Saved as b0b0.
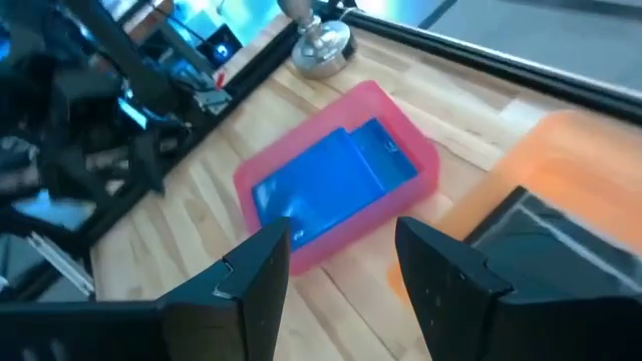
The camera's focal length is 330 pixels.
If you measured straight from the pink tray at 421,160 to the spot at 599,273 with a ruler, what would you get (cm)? about 20.7 centimeters
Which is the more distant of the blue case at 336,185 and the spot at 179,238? the spot at 179,238
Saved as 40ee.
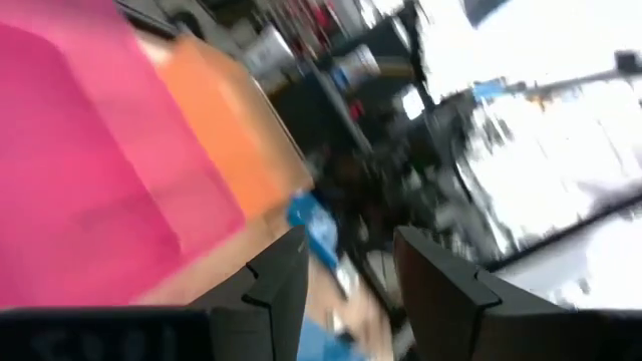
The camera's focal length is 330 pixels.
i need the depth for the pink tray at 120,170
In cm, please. about 24.9 centimeters
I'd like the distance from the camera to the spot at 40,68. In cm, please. about 23.6 centimeters
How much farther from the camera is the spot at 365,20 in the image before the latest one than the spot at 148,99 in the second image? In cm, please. 33.4 centimeters
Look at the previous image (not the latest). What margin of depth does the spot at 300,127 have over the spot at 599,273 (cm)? about 19.0 centimeters
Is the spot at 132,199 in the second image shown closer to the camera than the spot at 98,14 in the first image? yes
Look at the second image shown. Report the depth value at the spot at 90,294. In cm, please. about 18.6 centimeters
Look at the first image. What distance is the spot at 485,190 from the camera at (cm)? about 36.9 centimeters
